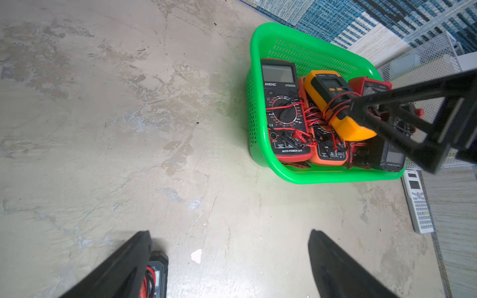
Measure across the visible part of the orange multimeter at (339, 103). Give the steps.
True span ~ 14.0 cm
Edges: (316, 70), (364, 139)
Apparent span = sqrt((364 - 316)**2 + (139 - 70)**2) = 84 px
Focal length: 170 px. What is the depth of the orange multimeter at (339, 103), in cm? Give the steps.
Depth = focal length * true span / apparent span = 170 * 14.0 / 84 = 28.3 cm
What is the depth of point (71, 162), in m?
0.217
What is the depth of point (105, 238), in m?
0.212
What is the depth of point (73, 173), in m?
0.215
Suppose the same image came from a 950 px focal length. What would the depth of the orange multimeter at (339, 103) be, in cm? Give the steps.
Depth = focal length * true span / apparent span = 950 * 14.0 / 84 = 158.3 cm
